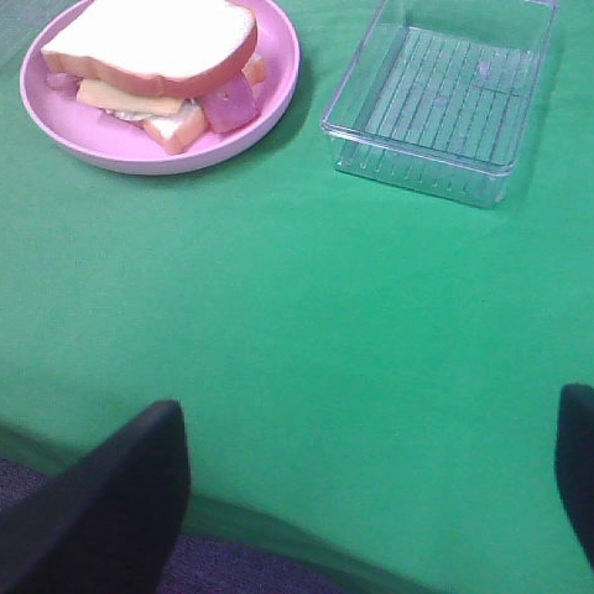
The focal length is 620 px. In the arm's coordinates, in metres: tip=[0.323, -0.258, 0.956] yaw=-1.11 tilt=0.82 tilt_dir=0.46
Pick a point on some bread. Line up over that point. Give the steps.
Bread: pixel (155, 48)
Where the gripper would land: (352, 528)
Gap right in the image ≈ -0.139 m
Gap up in the image ≈ 0.314 m
Image right, in the arm's axes = (cos(yaw), sin(yaw)) = (cos(-1.11), sin(-1.11)) = (0.445, -0.896)
Image up, in the arm's axes = (-sin(yaw), cos(yaw)) = (0.896, 0.445)
Move = gap right · image right + gap up · image up = -0.139 · (0.445, -0.896) + 0.314 · (0.896, 0.445) = (0.219, 0.264) m
Goal = tip + move = (0.323, -0.258) + (0.219, 0.264) = (0.542, 0.006) m
Length of the move = √(0.219² + 0.264²) = 0.343 m
Lined up before the move (within 0.02 m)? 0.343 ≥ 0.02, so no
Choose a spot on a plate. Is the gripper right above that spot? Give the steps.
Plate: pixel (92, 135)
Where the gripper would land: (352, 528)
Gap right in the image ≈ -0.191 m
Gap up in the image ≈ 0.270 m
Image right, in the arm's axes = (cos(yaw), sin(yaw)) = (cos(-1.11), sin(-1.11)) = (0.445, -0.896)
Image up, in the arm's axes = (-sin(yaw), cos(yaw)) = (0.896, 0.445)
Move = gap right · image right + gap up · image up = -0.191 · (0.445, -0.896) + 0.270 · (0.896, 0.445) = (0.157, 0.291) m
Goal = tip + move = (0.323, -0.258) + (0.157, 0.291) = (0.480, 0.033) m
Length of the move = √(0.157² + 0.291²) = 0.331 m
Lined up (within 0.02 m)? 0.331 ≥ 0.02, so no
